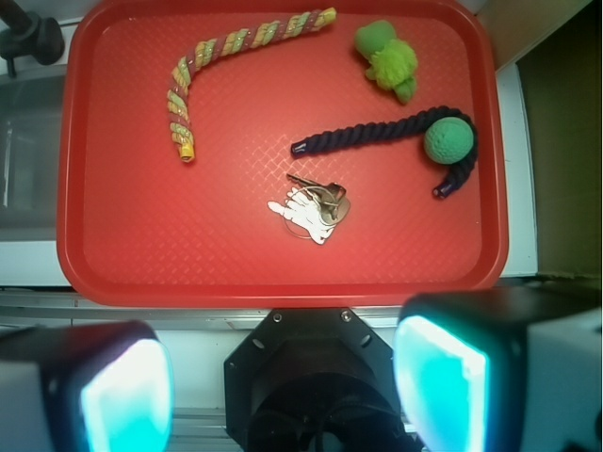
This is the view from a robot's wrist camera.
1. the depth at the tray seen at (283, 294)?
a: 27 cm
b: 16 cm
a
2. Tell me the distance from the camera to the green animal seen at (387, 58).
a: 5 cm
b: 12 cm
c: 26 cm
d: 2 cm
c
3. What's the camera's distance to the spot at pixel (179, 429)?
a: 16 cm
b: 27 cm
b
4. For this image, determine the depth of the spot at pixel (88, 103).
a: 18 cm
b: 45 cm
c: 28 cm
c
